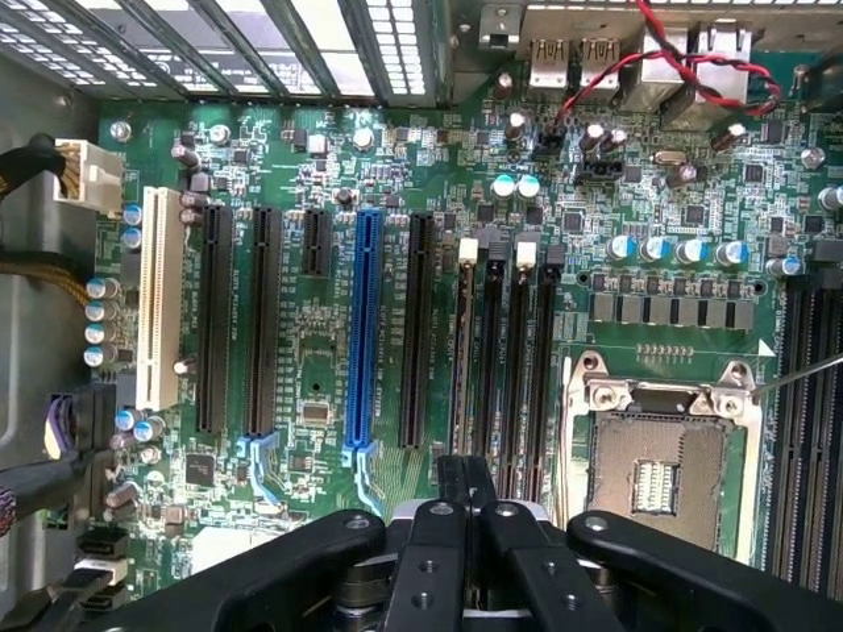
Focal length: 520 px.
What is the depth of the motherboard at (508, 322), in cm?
20.2
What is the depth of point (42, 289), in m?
0.195
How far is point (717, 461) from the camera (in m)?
0.197
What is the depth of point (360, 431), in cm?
20.0
